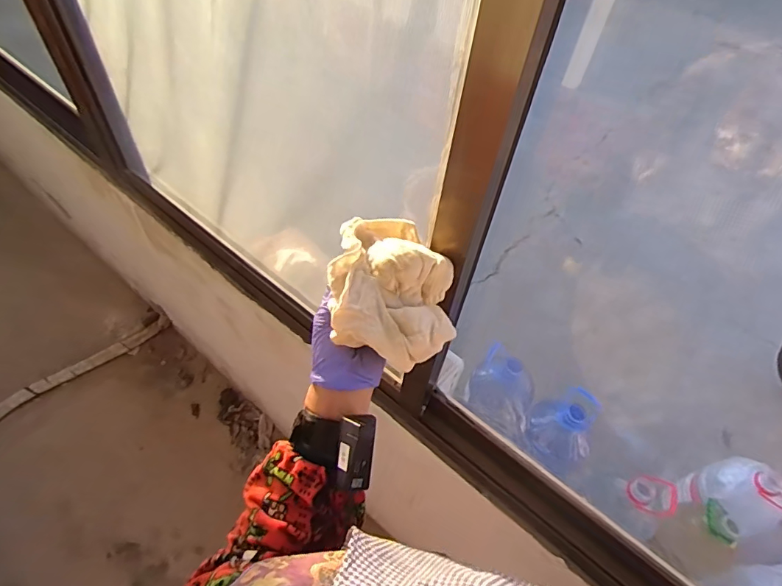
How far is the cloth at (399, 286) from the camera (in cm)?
48.8
